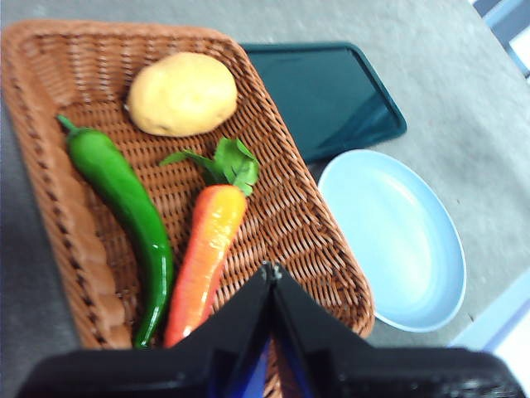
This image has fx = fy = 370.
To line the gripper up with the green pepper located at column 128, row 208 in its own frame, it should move 98 millimeters to the left and 25 millimeters down.
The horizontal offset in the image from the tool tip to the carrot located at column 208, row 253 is 44 millimeters to the left.
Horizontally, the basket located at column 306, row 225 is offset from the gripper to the right.
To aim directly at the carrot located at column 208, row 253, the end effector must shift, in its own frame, down.
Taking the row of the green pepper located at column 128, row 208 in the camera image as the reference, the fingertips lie below it.
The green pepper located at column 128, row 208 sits 161 millimeters from the gripper's fingertips.
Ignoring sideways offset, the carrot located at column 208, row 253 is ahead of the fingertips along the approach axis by 121 millimeters.
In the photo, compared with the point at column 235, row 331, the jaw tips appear higher.
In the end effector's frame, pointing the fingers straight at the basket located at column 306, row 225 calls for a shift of 30 millimeters to the right and 59 millimeters down.
